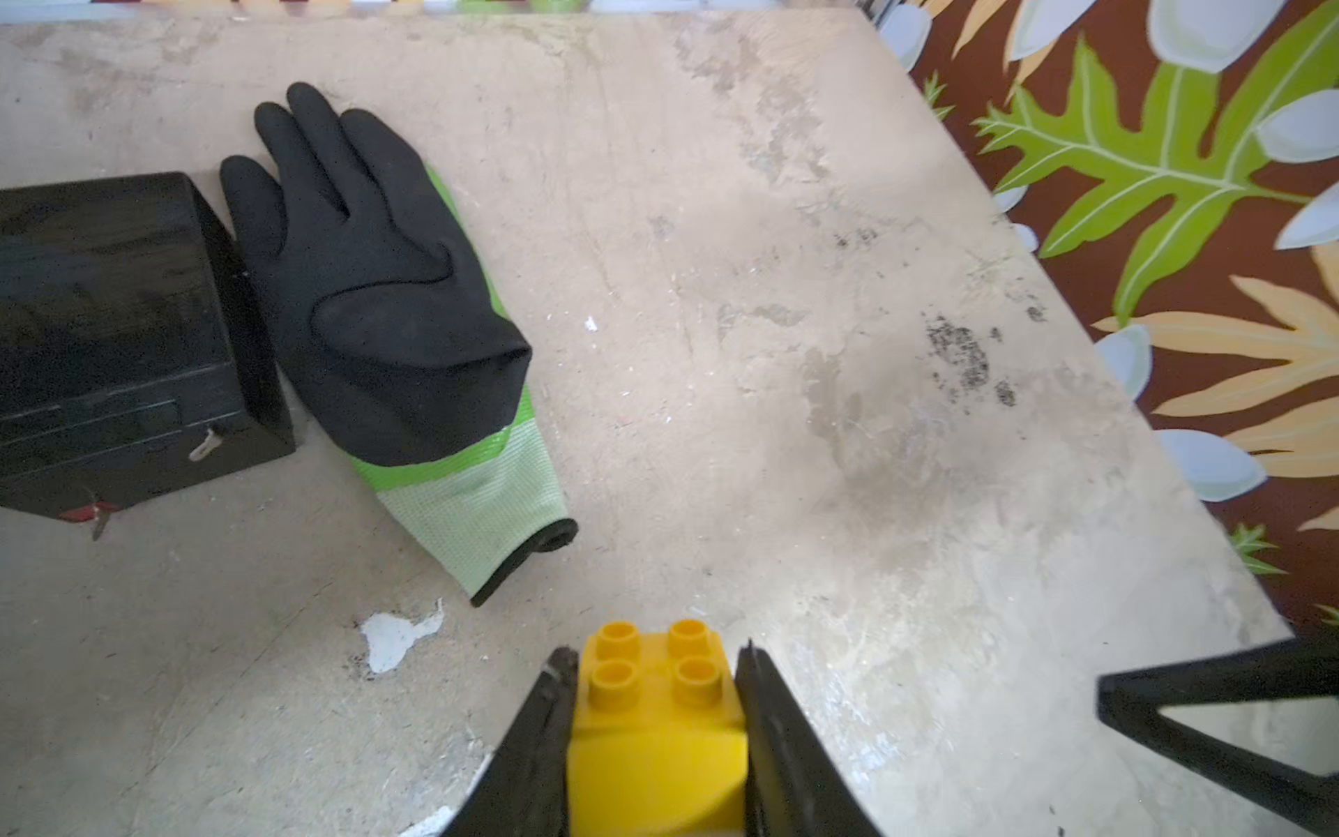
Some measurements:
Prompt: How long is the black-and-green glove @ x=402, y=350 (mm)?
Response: approximately 235mm

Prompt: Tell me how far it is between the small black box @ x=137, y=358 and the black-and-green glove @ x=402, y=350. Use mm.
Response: approximately 80mm

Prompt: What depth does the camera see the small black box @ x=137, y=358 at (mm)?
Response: approximately 152mm

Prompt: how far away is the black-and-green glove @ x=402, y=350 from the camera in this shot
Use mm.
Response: approximately 210mm

